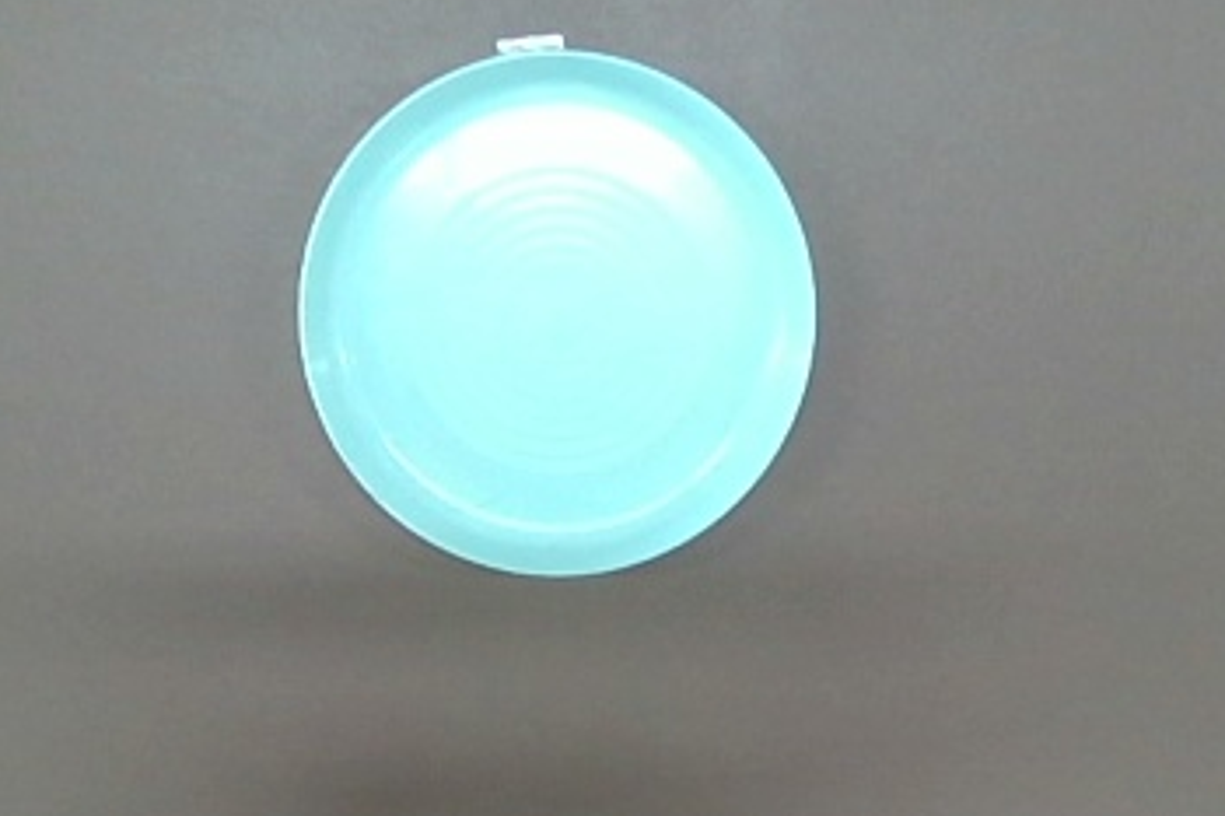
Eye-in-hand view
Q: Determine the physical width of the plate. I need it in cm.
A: 18.5
